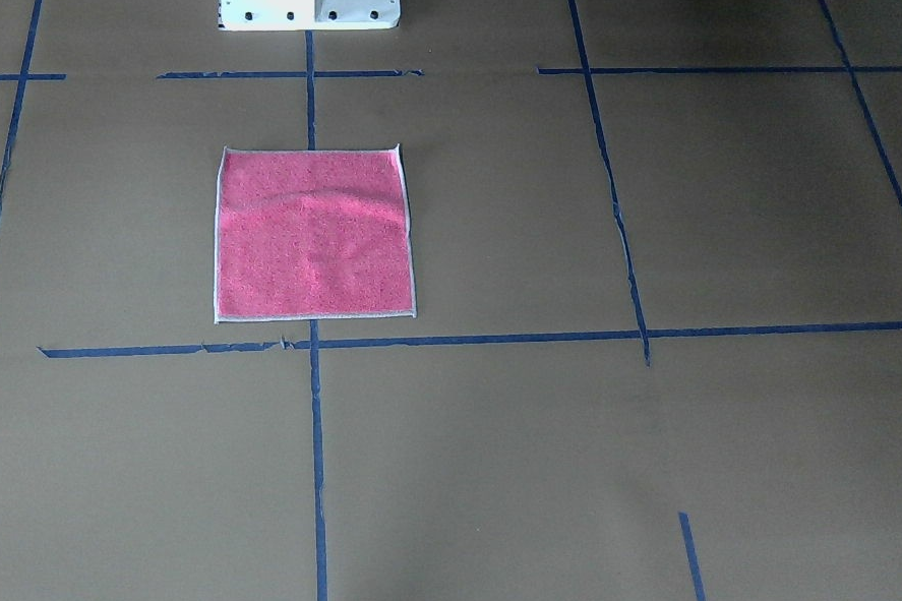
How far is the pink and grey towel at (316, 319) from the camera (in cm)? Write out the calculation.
Endpoints: (216, 323), (417, 315)
Actual span: about 24.3 cm
Span in the image = sqrt((417 - 216)^2 + (323 - 315)^2) = 201 px
Focal length: about 700 px
Depth = focal length * actual span / span in the image = 700 * 24.3 / 201 = 84.6 cm
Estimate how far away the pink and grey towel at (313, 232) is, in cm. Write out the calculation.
Endpoints: (216, 235), (410, 228)
Actual span: about 24.5 cm
Span in the image = sqrt((410 - 216)^2 + (235 - 228)^2) = 194 px
Depth = focal length * actual span / span in the image = 700 * 24.5 / 194 = 88.4 cm
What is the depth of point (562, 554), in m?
0.75
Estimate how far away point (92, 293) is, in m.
0.85
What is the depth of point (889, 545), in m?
0.77
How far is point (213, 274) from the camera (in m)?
0.86
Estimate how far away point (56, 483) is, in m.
0.76
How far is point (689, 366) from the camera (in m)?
0.85
